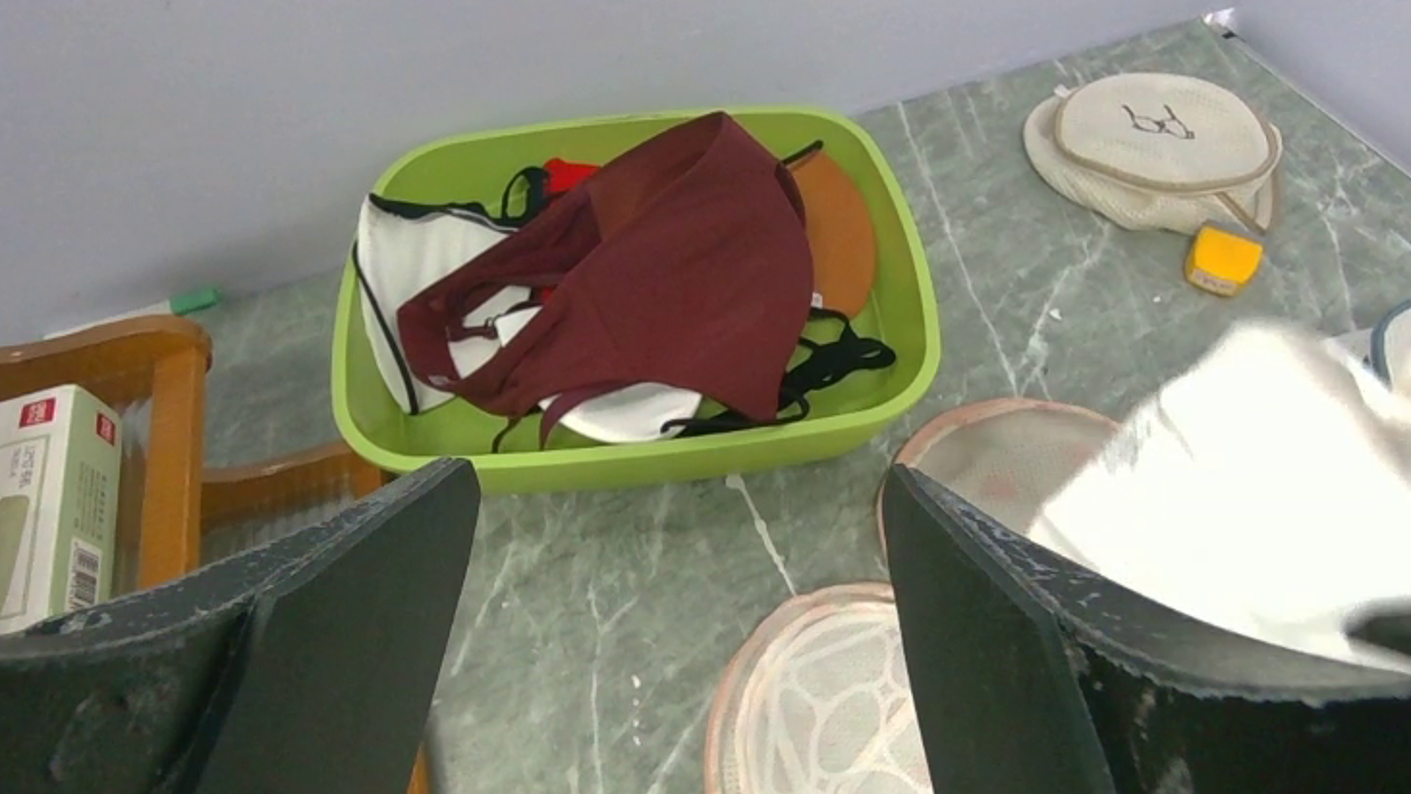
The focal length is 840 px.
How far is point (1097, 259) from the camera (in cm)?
61.9
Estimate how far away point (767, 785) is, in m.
0.403
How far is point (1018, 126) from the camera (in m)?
0.707
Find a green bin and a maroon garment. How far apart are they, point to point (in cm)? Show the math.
Green bin: pixel (450, 172), depth: about 59.8 cm
Maroon garment: pixel (670, 252), depth: about 50.1 cm
Gap in the image plane: about 17.9 cm
Depth gap = 59.8 - 50.1 = 9.7 cm
Total distance = sqrt(gap in the image plane^2 + depth gap^2) = sqrt(17.9^2 + 9.7^2) = 20.4 cm
